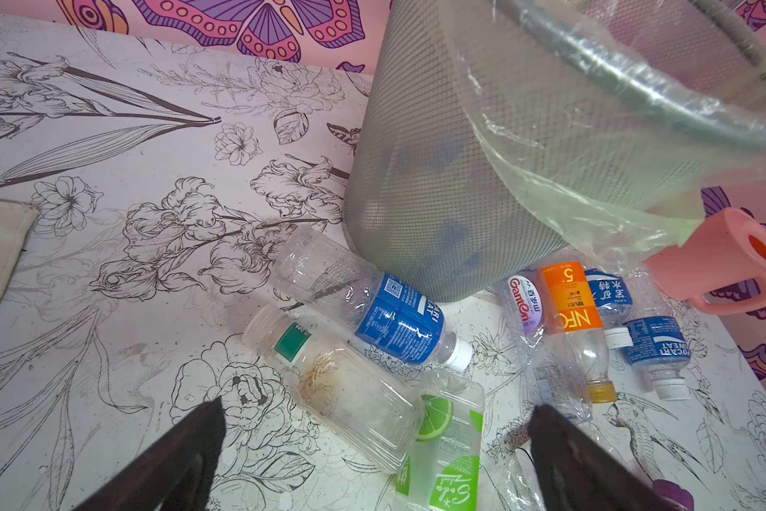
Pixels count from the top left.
### To tow the pink watering can at pixel (x=729, y=252) over to the blue-labelled bottle at pixel (x=319, y=273), which way should the robot drag it, right or left? Format: JSON
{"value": "left"}

### To slide the pink watering can at pixel (x=729, y=252) until it touches the blue-labelled bottle at pixel (x=319, y=273), which way, right or left, must the pink watering can at pixel (x=729, y=252) be pushed as seen in the image? Format: JSON
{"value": "left"}

